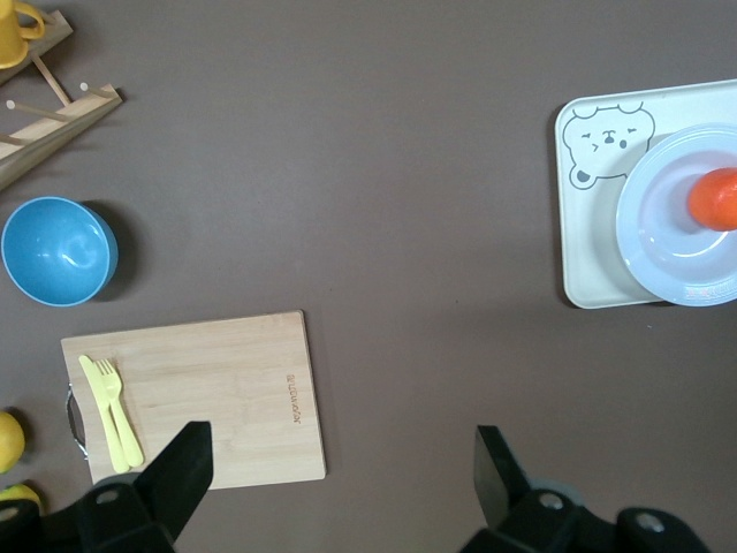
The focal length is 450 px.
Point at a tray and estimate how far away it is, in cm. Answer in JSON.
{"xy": [605, 133], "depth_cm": 55.8}
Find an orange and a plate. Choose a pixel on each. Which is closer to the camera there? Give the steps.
Orange: pixel (712, 196), depth: about 50.8 cm
Plate: pixel (682, 259), depth: about 57.8 cm
Comparison: 50.8 < 57.8
Closer to the camera: orange
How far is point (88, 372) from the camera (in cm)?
59.7
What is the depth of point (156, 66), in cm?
55.8
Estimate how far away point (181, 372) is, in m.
0.599
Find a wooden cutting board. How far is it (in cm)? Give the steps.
Position in the image: (236, 373)
Edges: (83, 420), (314, 394)
Span in pixels = sqrt((314 - 83)^2 + (420 - 394)^2) = 232 px
Real span: about 32.5 cm
Distance from the camera = focal length * real span / span in pixels = 450 * 32.5 / 232 = 63.0 cm
